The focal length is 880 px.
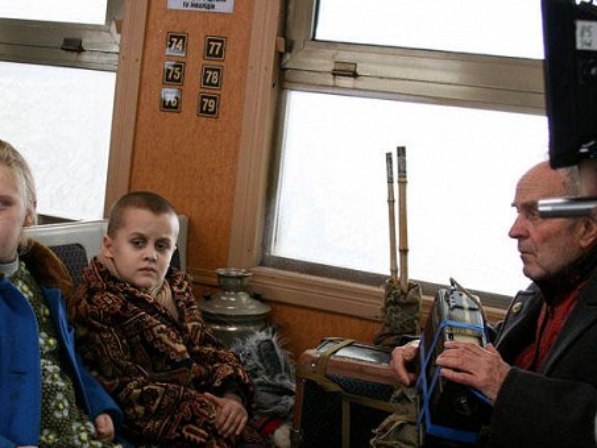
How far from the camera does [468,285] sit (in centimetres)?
312

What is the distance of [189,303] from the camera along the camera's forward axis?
2538 mm

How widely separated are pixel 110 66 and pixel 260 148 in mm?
765

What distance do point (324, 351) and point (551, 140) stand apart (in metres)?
1.52

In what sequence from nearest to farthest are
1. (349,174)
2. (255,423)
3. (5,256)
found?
(5,256), (255,423), (349,174)

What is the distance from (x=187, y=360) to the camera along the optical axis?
2.38m

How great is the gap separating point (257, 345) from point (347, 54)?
1085 millimetres

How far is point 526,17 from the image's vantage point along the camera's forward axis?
2.97 metres

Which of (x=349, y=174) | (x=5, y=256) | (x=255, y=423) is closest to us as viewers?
(x=5, y=256)

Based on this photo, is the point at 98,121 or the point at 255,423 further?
the point at 98,121

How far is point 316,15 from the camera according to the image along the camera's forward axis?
10.6 ft

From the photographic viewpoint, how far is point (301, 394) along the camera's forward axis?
2604 mm

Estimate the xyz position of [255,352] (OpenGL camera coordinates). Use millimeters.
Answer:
(-145, -427, -2929)

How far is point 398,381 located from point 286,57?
1.41m

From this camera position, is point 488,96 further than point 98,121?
No

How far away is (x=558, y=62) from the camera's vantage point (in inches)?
46.6

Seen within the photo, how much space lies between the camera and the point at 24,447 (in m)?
1.81

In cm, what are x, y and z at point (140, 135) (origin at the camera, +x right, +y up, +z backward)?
(-61, 34, -338)

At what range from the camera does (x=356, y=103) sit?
10.6 feet

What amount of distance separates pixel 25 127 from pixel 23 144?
0.08 meters

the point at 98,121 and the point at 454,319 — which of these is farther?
the point at 98,121

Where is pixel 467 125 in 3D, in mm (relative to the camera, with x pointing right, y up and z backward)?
(589, 343, -3087)

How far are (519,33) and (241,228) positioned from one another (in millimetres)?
1192
